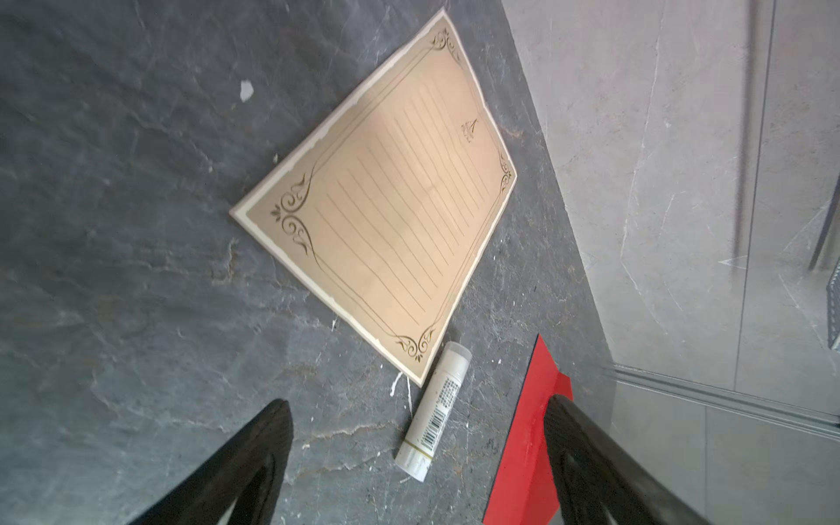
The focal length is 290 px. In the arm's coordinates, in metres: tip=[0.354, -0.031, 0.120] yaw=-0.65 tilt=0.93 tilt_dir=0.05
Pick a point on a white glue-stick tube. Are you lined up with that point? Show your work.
White glue-stick tube: pixel (415, 454)
Going straight down, the gripper lands at: (282, 354)
Offset right in the image ≈ 0.092 m
Offset up in the image ≈ -0.082 m
Image right, in the arm's axes = (cos(yaw), sin(yaw)) = (cos(-0.65), sin(-0.65)) = (0.796, -0.605)
Image up, in the arm's axes = (-sin(yaw), cos(yaw)) = (0.605, 0.796)
Move = offset right · image right + offset up · image up = 0.092 · (0.796, -0.605) + (-0.082) · (0.605, 0.796) = (0.024, -0.121) m
New position = tip + move = (0.354, -0.031) + (0.024, -0.121) = (0.378, -0.152) m
Distance to move = √(0.024² + (-0.121)²) = 0.123 m
Lined up (within 0.02 m)? 0.123 ≥ 0.02, so no
